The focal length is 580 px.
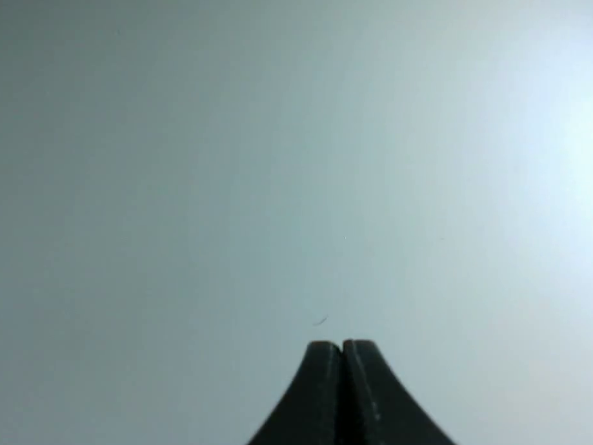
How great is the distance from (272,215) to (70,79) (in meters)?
0.160

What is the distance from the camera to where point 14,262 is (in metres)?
0.362

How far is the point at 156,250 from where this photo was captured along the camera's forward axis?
0.378m

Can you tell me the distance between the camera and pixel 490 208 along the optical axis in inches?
16.97

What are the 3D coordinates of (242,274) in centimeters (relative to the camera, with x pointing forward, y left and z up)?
(38.4, 3.5, -3.4)

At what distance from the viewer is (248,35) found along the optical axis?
16.88 inches

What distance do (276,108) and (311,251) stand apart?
10.6 centimetres

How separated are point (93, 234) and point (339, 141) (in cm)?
17.8

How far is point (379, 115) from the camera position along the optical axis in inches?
17.03

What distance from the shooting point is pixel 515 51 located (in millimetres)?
470

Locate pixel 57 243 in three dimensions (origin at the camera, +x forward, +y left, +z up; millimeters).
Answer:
(369, 147, -13)

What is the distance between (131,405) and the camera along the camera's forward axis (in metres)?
0.352

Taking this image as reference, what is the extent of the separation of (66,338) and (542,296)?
32.4 cm

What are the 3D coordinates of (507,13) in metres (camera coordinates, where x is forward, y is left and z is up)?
(0.479, -0.174, 0.172)

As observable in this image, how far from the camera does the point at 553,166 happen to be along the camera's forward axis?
45.0cm

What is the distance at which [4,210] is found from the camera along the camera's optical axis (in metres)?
0.369

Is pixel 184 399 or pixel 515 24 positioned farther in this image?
pixel 515 24

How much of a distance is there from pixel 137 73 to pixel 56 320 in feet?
0.560

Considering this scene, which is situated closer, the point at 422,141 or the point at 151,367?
the point at 151,367

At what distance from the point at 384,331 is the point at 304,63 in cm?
20.1
